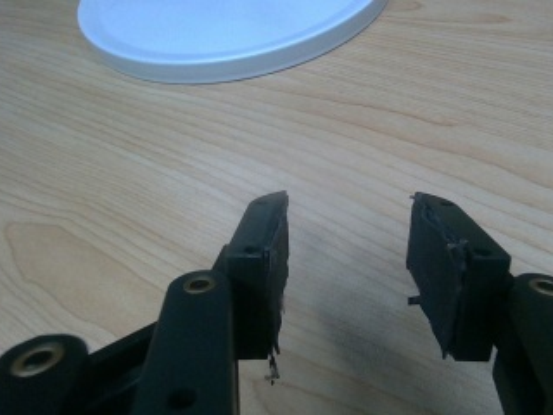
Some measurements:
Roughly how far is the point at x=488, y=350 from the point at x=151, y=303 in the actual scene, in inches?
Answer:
~4.2 in.
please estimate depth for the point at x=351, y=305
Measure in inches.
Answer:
~4.8 in.
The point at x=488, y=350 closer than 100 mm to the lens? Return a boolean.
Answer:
True
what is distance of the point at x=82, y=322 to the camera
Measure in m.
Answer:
~0.136 m.
